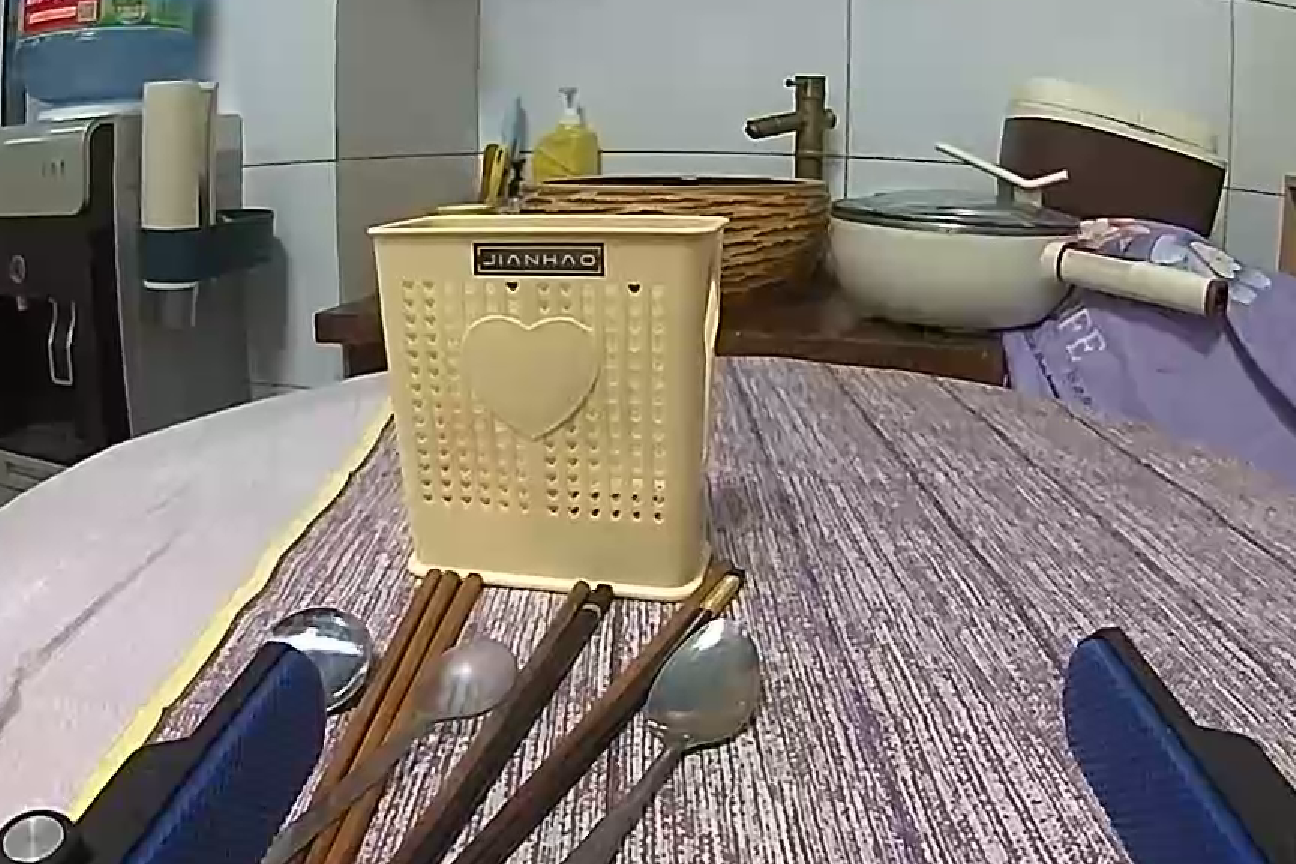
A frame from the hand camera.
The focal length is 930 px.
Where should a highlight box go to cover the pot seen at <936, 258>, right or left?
right
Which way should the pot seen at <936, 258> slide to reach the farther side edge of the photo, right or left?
left
